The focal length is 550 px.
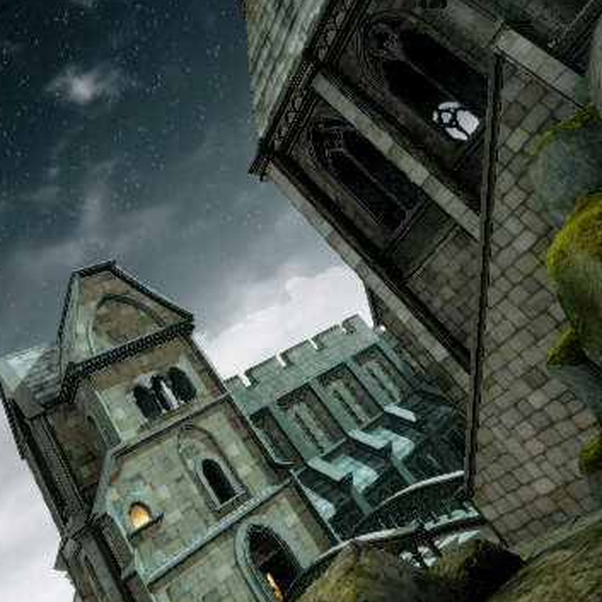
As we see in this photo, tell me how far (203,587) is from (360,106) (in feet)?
56.7

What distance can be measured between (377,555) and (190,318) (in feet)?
64.1

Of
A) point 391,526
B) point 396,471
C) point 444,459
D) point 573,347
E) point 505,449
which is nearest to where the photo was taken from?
point 573,347

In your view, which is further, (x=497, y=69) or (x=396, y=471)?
(x=396, y=471)

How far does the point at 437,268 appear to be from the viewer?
1527 cm

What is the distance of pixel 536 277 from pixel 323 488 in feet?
62.7

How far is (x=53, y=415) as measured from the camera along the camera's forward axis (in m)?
23.9

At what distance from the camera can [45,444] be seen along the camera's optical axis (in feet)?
75.7

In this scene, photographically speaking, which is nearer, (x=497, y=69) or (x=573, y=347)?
(x=573, y=347)

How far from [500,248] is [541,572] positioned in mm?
5777

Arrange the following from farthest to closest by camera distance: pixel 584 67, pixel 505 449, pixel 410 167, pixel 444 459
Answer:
pixel 444 459, pixel 410 167, pixel 505 449, pixel 584 67

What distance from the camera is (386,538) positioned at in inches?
619

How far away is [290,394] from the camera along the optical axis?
30569mm

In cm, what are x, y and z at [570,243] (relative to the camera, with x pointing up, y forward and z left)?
(74, 698, -312)

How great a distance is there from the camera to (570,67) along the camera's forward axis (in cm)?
908

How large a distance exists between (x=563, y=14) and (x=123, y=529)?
20.7 m

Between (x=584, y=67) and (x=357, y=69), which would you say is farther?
(x=357, y=69)

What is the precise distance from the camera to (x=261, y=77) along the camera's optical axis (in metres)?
18.2

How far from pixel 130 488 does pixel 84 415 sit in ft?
14.9

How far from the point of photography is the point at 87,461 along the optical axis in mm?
23552

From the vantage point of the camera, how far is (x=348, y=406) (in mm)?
32059

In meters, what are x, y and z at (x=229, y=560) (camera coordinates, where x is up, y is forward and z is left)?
(-9.54, 21.47, 2.86)

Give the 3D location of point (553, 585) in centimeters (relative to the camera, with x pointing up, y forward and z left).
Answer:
(-318, 717, -279)
